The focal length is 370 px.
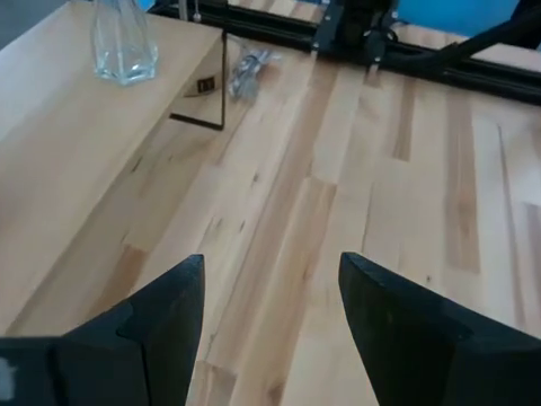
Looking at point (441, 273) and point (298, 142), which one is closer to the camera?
point (441, 273)

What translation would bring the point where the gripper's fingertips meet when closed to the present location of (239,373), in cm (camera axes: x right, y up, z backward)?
(-3.0, -13.7, -22.2)

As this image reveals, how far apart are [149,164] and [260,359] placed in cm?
28.1

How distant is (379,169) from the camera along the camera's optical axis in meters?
0.51

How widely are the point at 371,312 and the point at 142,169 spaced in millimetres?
430

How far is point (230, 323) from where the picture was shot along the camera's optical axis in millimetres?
360

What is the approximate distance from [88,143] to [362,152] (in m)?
0.37

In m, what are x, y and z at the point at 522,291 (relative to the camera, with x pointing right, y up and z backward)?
(0.277, -0.098, -0.420)

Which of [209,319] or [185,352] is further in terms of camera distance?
[209,319]

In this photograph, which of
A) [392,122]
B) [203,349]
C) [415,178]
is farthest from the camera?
[392,122]

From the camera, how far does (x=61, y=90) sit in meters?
0.32

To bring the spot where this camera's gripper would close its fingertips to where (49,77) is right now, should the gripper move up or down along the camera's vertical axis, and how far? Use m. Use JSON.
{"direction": "up", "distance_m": 0.139}

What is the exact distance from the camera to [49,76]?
1.085ft

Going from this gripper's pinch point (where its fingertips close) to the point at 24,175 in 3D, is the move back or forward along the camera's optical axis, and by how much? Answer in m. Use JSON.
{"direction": "forward", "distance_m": 0.148}

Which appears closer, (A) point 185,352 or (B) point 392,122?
(A) point 185,352

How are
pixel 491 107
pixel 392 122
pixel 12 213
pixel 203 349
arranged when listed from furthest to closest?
pixel 491 107 → pixel 392 122 → pixel 203 349 → pixel 12 213

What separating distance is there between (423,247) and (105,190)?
0.36m

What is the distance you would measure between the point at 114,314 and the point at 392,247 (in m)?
0.41

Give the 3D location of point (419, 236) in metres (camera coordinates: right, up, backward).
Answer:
(0.178, -0.040, -0.451)

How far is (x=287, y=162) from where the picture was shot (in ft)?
1.65

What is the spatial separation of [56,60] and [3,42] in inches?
91.87

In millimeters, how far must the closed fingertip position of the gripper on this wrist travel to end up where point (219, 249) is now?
306

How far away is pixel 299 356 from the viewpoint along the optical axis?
13.70 inches

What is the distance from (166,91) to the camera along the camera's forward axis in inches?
13.15

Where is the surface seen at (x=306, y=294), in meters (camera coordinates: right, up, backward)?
(0.037, -0.097, -0.388)

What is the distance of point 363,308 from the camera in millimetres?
91

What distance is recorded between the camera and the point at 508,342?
6.0 cm
